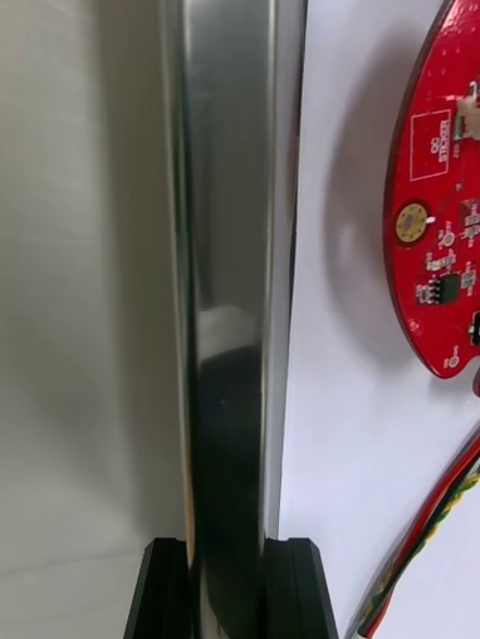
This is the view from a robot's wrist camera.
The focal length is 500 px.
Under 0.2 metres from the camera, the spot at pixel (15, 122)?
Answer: Yes
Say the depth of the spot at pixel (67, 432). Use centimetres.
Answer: The camera is separated from the spot at pixel (67, 432) by 10.7 centimetres.
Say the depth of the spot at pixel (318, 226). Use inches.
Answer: Along the camera's viewing axis, the spot at pixel (318, 226) is 4.4 inches out.
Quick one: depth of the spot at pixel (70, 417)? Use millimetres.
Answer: The distance from the camera to the spot at pixel (70, 417) is 106 millimetres.
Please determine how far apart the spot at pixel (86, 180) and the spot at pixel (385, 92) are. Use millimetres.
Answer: The actual distance between the spot at pixel (86, 180) and the spot at pixel (385, 92) is close to 66 millimetres.
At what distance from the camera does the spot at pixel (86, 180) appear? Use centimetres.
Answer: The z-distance from the camera to the spot at pixel (86, 180) is 8.8 centimetres.
